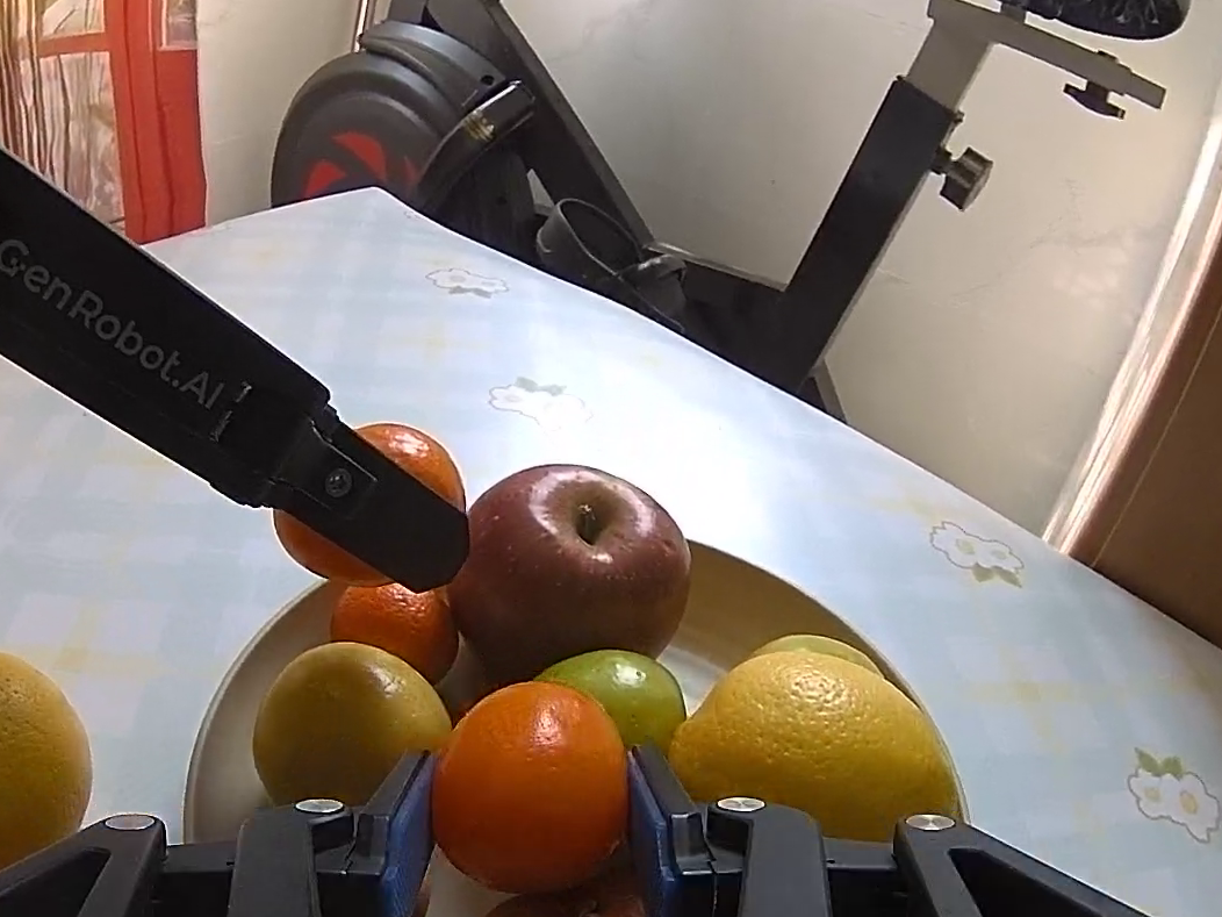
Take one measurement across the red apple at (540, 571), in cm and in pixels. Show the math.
Real size ≈ 6.4 cm
Endpoints: (449, 588), (687, 544)
Size in pixels = √((687 − 449)² + (588 − 544)²) = 242 px
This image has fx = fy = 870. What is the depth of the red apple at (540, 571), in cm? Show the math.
Depth = focal length × real size ÷ size in pixels = 870 × 6.4 ÷ 242 = 23.0 cm
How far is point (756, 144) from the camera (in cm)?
98.0
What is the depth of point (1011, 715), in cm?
26.9
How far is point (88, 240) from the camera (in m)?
0.082
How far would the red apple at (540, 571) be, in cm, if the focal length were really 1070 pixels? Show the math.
Depth = focal length × real size ÷ size in pixels = 1070 × 6.4 ÷ 242 = 28.3 cm
